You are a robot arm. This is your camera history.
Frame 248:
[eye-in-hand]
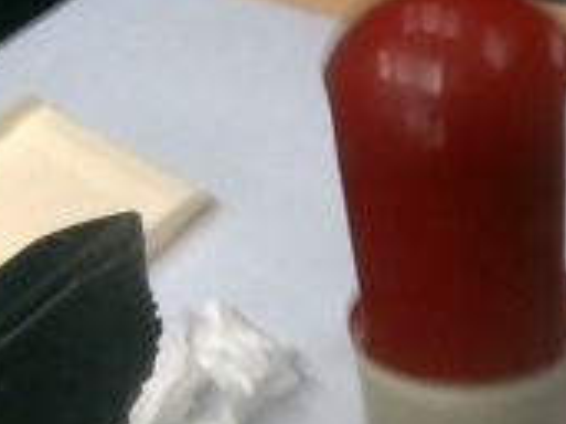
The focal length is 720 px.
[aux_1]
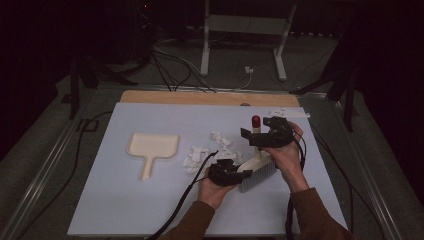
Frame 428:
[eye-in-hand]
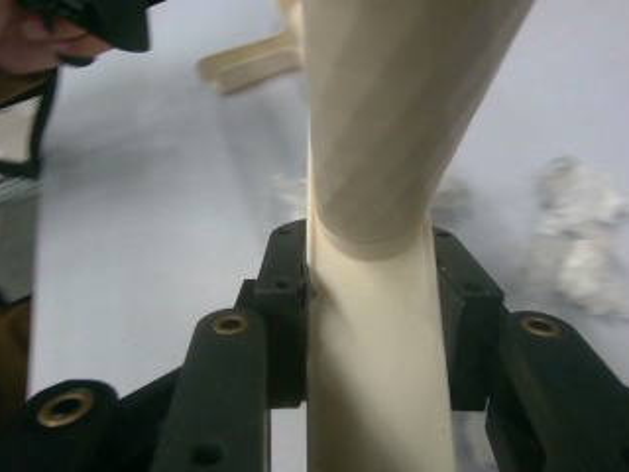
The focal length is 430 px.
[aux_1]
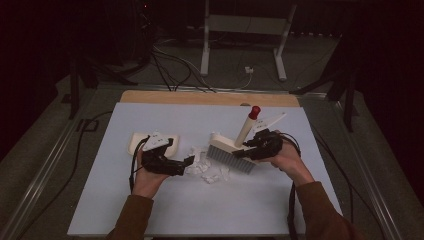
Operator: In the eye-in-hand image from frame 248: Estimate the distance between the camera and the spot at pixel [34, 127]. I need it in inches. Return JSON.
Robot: {"estimate_in": 19.0}
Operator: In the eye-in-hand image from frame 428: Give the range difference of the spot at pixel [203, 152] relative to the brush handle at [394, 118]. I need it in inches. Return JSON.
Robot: {"estimate_in": 10.9}
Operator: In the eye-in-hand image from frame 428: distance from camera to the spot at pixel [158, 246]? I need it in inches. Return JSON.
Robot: {"estimate_in": 11.3}
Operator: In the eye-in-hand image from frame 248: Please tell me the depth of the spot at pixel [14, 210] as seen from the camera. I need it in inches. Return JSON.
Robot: {"estimate_in": 17.1}
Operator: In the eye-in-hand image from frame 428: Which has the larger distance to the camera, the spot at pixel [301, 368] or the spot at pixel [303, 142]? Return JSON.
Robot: {"estimate": "spot at pixel [303, 142]"}
